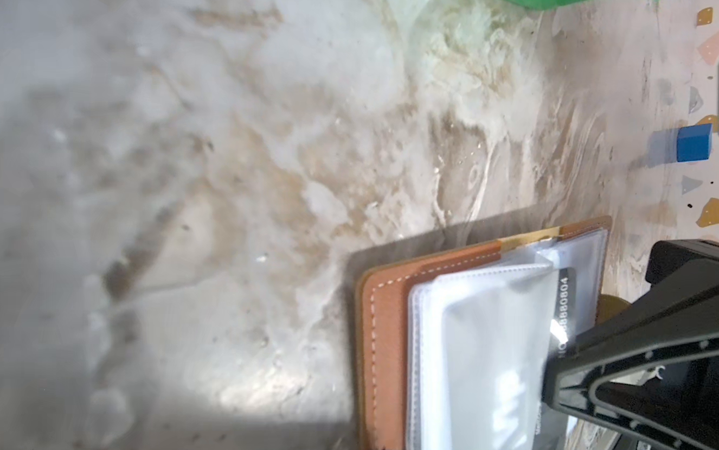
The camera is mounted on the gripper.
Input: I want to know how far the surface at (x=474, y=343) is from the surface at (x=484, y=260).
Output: ~26 mm
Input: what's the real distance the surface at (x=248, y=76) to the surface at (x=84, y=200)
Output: ~34 mm
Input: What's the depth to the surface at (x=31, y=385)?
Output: ~51 mm
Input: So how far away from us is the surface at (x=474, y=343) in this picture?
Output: ~99 mm
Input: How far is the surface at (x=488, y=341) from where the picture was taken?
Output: ~102 mm
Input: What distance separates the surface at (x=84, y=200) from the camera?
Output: ~56 mm
